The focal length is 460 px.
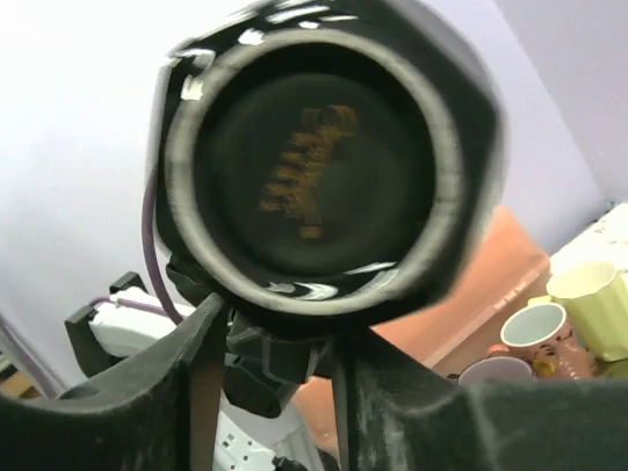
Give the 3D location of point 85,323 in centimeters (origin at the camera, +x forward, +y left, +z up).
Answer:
(46.5, 24.0, -9.2)

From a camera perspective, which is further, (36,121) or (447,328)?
(36,121)

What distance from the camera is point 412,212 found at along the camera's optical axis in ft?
0.352

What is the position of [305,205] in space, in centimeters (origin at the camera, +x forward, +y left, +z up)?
(11.3, 0.2, 0.7)

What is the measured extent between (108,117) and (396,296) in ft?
2.530

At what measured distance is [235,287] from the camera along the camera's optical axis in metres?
0.105

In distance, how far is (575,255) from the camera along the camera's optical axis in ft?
2.697

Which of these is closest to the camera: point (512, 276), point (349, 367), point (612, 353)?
point (349, 367)

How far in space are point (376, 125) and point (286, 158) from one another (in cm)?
2.3

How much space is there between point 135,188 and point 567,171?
82.4 cm

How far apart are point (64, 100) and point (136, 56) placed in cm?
13.9

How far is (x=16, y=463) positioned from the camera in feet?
0.140

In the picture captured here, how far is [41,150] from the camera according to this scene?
73.6 cm

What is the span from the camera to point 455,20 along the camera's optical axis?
843 mm

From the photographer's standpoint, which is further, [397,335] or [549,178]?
[549,178]

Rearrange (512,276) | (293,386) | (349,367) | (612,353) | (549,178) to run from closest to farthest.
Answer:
1. (349,367)
2. (293,386)
3. (612,353)
4. (512,276)
5. (549,178)

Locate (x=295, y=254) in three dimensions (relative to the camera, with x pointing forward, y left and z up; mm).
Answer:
(114, 5, -5)

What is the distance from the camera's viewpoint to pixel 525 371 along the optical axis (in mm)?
541

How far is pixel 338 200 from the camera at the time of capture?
0.368 feet

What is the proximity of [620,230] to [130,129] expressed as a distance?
865 millimetres

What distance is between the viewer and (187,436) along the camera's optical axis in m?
0.091

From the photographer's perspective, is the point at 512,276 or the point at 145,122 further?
the point at 145,122

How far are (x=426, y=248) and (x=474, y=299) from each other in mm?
572
